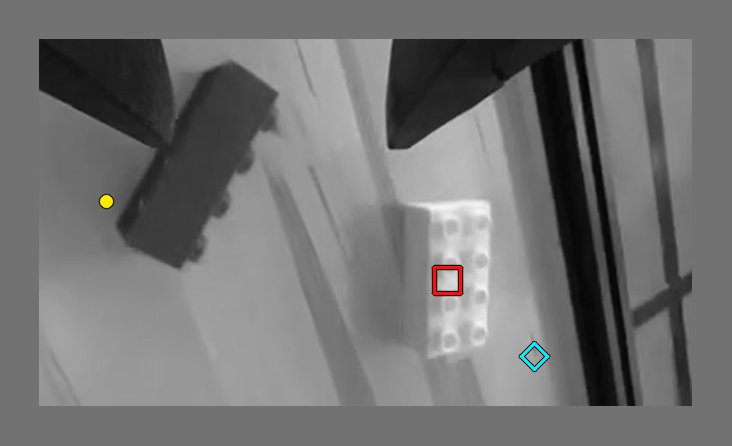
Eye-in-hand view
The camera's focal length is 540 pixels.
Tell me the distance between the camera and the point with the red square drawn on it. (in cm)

~22.8 centimeters

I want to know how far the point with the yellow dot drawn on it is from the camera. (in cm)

~17.3 centimeters

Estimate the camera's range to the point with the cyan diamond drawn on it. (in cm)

~29.2 centimeters

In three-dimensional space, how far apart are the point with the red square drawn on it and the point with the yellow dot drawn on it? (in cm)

~13.5 centimeters

